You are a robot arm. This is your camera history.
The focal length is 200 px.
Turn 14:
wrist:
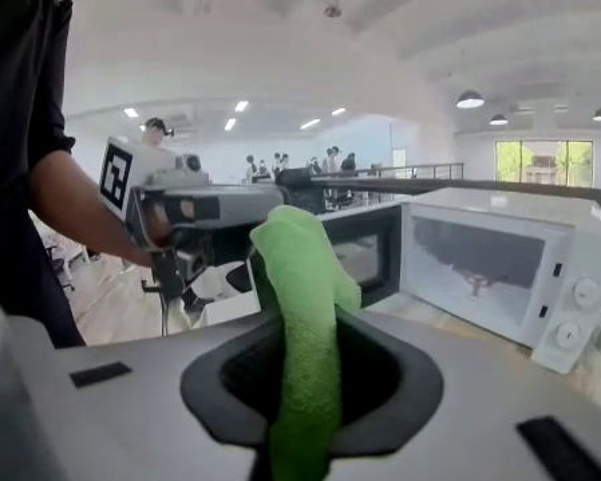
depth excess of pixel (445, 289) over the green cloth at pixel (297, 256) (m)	0.33
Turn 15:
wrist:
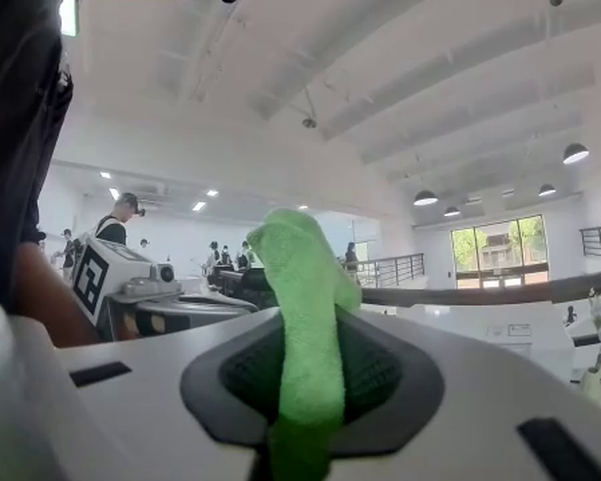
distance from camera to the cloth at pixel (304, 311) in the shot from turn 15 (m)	0.09
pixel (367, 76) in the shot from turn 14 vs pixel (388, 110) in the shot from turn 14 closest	pixel (367, 76) in the shot from turn 14
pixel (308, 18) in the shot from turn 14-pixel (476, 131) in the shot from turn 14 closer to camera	pixel (308, 18) in the shot from turn 14
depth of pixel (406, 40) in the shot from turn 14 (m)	2.36
